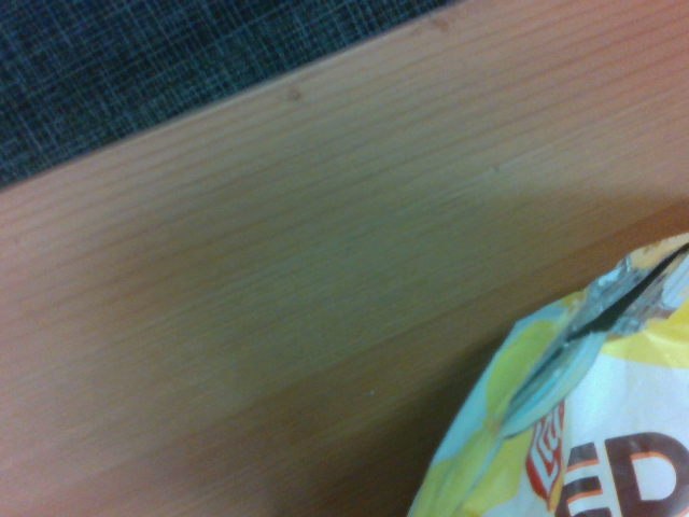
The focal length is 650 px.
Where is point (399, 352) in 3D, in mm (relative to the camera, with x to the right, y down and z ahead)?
(13, 23, 152)

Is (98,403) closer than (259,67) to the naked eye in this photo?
Yes

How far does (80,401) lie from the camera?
0.141 m

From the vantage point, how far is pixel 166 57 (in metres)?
0.554

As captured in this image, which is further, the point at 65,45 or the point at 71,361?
the point at 65,45

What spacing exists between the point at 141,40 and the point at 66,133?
3.95 inches

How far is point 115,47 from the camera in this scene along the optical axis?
0.546 metres

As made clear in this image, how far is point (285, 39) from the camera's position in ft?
1.869

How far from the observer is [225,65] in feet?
1.849

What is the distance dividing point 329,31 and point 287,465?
19.24 inches

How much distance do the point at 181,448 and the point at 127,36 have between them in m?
0.481

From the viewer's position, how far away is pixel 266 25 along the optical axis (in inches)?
22.25

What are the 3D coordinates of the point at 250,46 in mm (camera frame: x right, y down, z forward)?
(-82, -177, 565)

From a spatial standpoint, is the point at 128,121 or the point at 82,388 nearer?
the point at 82,388

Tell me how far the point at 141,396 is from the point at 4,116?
48.8cm

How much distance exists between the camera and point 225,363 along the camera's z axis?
14.5 cm

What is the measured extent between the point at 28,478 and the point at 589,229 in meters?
0.137

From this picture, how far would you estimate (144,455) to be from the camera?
144 millimetres

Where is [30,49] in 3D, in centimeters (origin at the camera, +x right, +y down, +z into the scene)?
(-25.6, -16.5, 53.6)

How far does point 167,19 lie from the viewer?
1.807ft

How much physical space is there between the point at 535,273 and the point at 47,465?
0.116 meters
